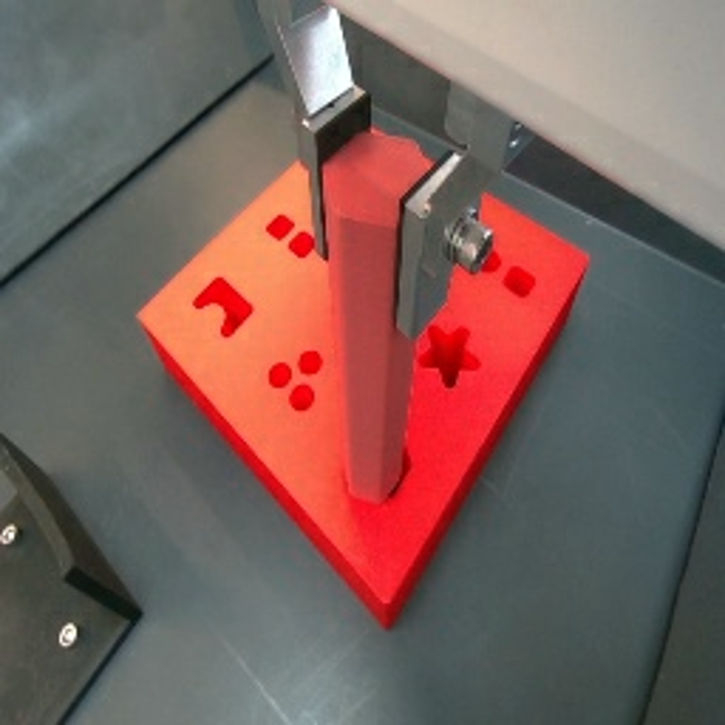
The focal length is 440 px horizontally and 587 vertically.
1. From the camera, how far is the surface at (528, 72)? [inches] Tell me briefly.
That's 2.7 inches.
2. The surface at (270, 661) is how far from the camera? [inches] Tell me briefly.
Somewhere near 10.0 inches.
3. How far does the surface at (143, 607) sit from the surface at (216, 395)? [inches] Tell me briefly.
Somewhere around 4.3 inches.
4. the surface at (329, 239) vs the surface at (216, 395), which is further away
Tell me briefly.
The surface at (216, 395).
